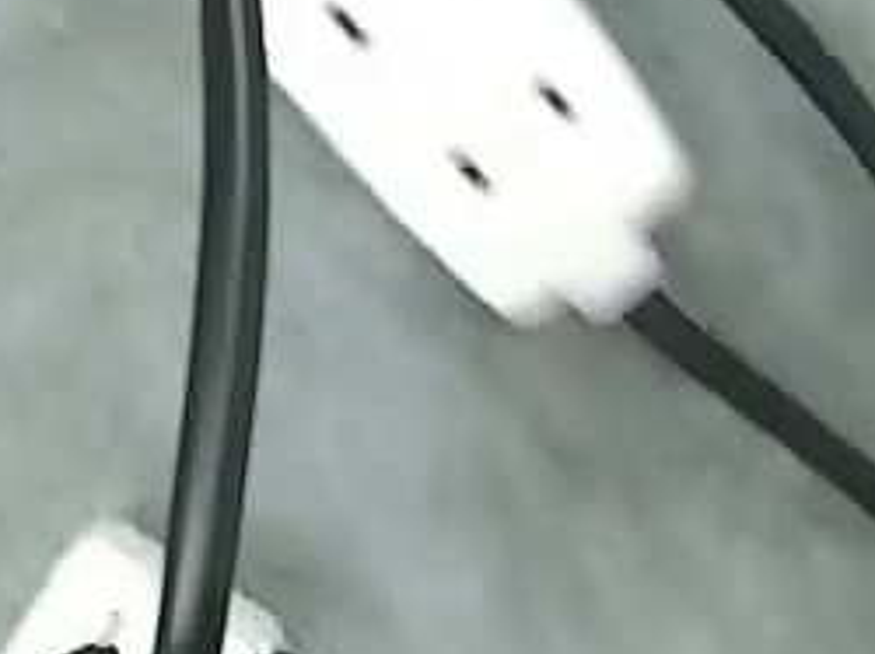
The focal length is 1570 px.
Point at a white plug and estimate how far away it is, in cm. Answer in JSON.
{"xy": [435, 43], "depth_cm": 17.0}
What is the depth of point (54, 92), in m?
0.190
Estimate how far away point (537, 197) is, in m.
0.177
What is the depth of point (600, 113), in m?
0.175
